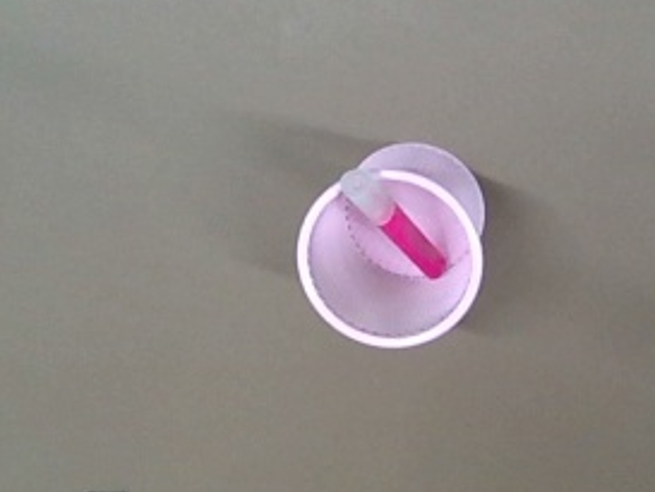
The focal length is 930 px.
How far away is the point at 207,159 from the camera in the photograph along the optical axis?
0.557 metres

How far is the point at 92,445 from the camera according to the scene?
0.627 m

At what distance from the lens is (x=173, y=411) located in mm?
608

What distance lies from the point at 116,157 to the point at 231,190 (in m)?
0.071

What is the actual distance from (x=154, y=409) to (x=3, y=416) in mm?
101

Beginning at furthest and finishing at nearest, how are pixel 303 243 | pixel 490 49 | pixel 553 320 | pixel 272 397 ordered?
1. pixel 272 397
2. pixel 553 320
3. pixel 490 49
4. pixel 303 243

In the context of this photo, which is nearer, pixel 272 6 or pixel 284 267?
pixel 272 6

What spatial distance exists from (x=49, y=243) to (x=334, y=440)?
0.212 metres

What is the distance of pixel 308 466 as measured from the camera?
600 mm

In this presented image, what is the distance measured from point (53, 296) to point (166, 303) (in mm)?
71

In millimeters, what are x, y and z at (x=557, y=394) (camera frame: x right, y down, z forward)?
(139, 90, 553)

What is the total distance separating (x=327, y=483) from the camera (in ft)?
1.972

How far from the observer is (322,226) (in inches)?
18.90

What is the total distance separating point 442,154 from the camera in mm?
520

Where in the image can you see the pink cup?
(389,250)

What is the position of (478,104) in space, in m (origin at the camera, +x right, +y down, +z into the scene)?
(0.085, -0.080, 0.515)

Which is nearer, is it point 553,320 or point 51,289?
point 553,320

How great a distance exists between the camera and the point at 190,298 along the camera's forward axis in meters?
0.584
